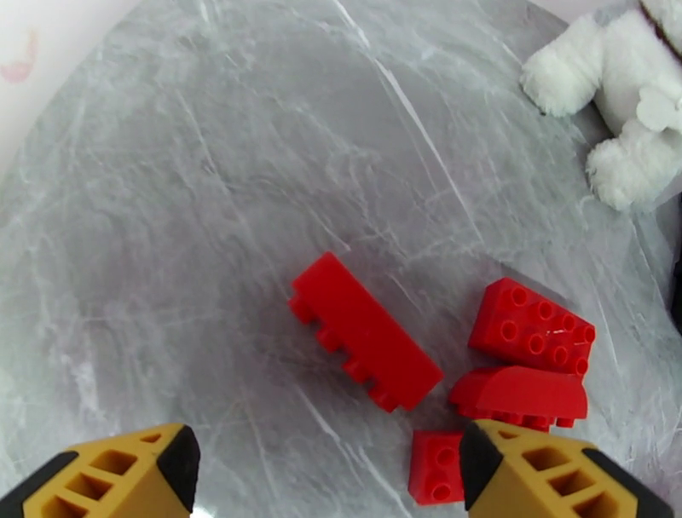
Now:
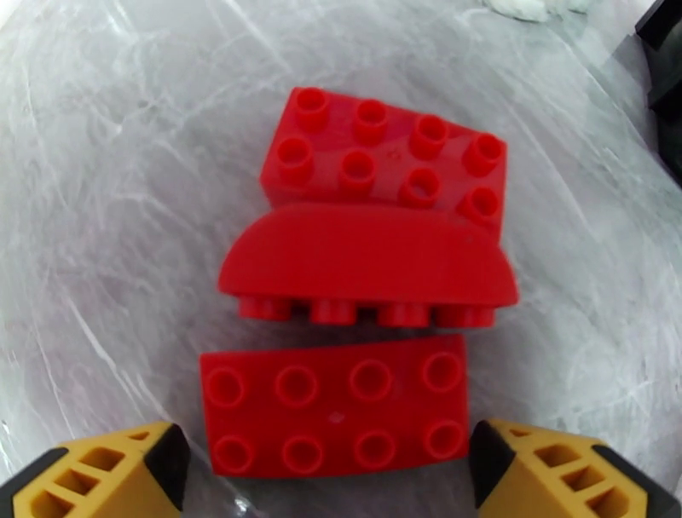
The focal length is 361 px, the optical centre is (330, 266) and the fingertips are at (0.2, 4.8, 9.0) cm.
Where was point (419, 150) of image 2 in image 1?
[561, 336]
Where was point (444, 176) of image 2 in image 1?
[567, 351]
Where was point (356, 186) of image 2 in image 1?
[535, 356]
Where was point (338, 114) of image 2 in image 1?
[530, 308]
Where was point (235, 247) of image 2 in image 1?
[486, 386]
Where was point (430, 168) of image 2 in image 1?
[564, 347]
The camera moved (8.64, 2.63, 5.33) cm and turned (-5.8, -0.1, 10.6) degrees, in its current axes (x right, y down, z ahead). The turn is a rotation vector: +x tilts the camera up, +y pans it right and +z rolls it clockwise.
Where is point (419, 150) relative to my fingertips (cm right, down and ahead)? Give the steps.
In image 1: (561, 336)
Lens distortion: too large to triangulate
Depth by eye ~ 8.4 cm
Right of the camera ~ 2.2 cm
Down from the camera ~ -2.9 cm
From the fingertips = (right, down, depth) - fingertips = (2.2, -2.9, 8.4) - (0.2, 4.8, 9.0) = (2.0, -7.7, -0.6) cm
Is that point where the fingertips would close? no
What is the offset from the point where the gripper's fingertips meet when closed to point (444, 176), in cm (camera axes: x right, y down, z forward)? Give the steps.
In image 1: (567, 351)
Lens distortion: too large to triangulate
Depth by eye ~ 8.5 cm
Right of the camera ~ 2.9 cm
Down from the camera ~ -2.3 cm
From the fingertips = (right, down, depth) - fingertips = (2.9, -2.3, 8.5) - (0.2, 4.8, 9.0) = (2.7, -7.1, -0.5) cm
Is that point where the fingertips would close? no
